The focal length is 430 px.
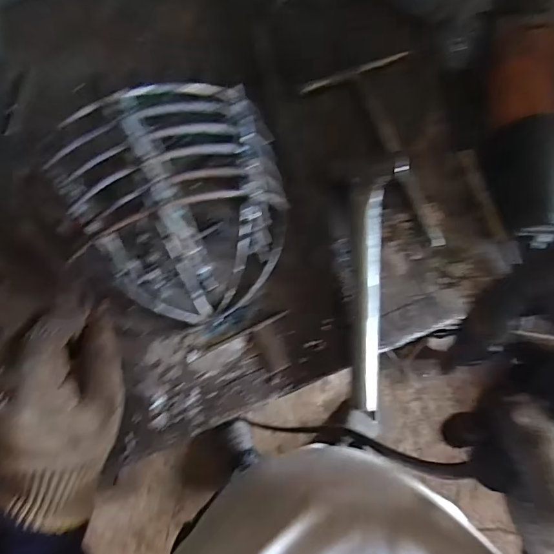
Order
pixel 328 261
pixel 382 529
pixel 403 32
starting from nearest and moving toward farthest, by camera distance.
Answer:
pixel 382 529, pixel 328 261, pixel 403 32

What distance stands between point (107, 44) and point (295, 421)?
3.359 ft

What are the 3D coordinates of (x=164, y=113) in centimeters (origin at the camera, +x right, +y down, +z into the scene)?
(-9.3, -13.5, 35.6)

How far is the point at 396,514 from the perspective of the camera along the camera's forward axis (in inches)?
11.03

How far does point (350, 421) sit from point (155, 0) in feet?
3.478

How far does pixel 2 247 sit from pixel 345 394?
996mm

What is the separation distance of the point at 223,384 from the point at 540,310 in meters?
0.268

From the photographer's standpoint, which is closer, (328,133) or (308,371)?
(308,371)

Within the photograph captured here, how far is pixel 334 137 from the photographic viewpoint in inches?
17.78

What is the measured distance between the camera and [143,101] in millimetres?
351

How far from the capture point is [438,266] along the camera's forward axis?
424 mm

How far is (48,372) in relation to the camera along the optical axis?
274mm

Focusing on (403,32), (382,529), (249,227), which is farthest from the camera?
(403,32)

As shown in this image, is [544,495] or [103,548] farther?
[103,548]

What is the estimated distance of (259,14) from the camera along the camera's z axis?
0.494 metres

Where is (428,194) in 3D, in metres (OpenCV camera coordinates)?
(0.158, -0.086, 0.449)

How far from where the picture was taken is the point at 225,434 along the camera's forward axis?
1.224m

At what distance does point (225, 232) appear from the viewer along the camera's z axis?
436 mm

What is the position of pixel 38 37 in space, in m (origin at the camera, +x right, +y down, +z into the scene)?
(-0.264, -0.265, 0.477)

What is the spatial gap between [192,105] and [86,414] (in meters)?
0.258

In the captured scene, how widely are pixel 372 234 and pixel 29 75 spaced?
1.348 feet

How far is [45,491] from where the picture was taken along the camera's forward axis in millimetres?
283

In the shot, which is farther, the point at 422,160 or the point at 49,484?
the point at 422,160
